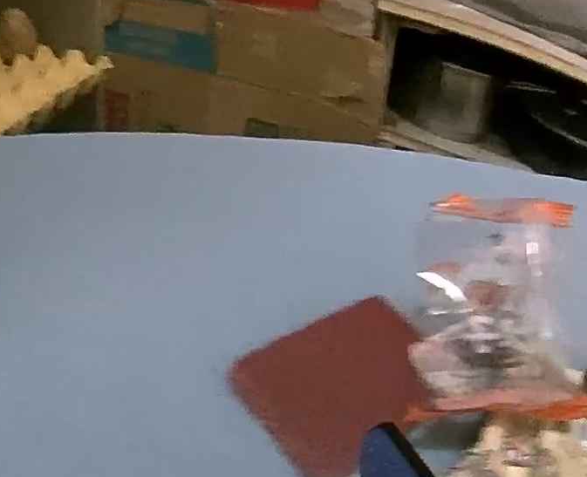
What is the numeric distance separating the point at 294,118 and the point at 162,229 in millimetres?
398

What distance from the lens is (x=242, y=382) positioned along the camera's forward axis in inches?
8.04

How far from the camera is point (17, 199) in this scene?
0.272m

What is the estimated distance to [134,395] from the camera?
19.0 centimetres

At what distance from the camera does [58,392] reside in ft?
0.600

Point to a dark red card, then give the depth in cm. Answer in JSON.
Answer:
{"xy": [324, 385], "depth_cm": 20.3}

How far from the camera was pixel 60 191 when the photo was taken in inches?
11.15

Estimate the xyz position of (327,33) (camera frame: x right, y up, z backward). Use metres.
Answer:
(0.049, 0.231, -0.585)

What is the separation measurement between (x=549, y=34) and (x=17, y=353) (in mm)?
823

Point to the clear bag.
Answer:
(486, 302)

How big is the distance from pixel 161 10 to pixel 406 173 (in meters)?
0.409

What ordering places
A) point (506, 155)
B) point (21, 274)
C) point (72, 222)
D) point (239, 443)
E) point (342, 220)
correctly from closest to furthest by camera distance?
point (239, 443) < point (21, 274) < point (72, 222) < point (342, 220) < point (506, 155)

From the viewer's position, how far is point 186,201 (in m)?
0.295

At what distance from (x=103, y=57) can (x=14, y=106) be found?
0.174m

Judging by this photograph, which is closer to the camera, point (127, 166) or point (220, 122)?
point (127, 166)

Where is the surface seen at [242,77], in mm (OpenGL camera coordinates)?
(-55, 195, -630)

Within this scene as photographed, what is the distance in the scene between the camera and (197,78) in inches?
25.27

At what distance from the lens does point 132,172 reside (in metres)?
0.310

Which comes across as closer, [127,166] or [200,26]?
[127,166]
